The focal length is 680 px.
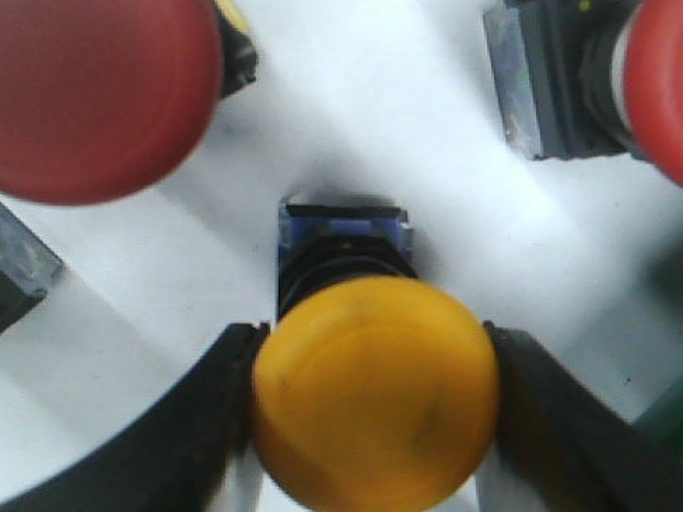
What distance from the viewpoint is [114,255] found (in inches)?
6.55

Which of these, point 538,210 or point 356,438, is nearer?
point 356,438

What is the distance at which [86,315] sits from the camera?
17.0 cm

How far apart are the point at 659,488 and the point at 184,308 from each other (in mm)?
124

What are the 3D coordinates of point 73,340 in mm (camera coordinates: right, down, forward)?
(-64, 20, 171)

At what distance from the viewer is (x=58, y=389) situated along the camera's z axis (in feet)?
0.572

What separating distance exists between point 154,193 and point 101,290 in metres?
0.027

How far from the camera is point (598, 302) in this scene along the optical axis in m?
0.183

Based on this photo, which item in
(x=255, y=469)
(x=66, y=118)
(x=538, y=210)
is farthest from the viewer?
(x=538, y=210)

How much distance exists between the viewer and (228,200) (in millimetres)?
166

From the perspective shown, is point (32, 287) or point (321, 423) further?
point (32, 287)

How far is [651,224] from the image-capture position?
0.178m

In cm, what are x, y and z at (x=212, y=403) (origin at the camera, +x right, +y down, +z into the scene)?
(-1.7, 1.9, 9.2)

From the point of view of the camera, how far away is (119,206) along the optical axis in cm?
16.3

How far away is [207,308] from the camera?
17.3cm

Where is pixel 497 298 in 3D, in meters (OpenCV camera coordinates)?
(0.041, 0.011, 0.180)

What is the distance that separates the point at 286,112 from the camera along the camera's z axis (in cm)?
16.2

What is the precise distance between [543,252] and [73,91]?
12.8cm

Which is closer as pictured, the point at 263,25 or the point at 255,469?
the point at 255,469

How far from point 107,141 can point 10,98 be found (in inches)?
0.46

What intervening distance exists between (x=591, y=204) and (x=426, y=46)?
60 mm

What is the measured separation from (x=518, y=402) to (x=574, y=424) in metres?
0.015

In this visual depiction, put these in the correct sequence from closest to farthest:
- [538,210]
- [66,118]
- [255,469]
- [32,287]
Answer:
[66,118] < [255,469] < [32,287] < [538,210]
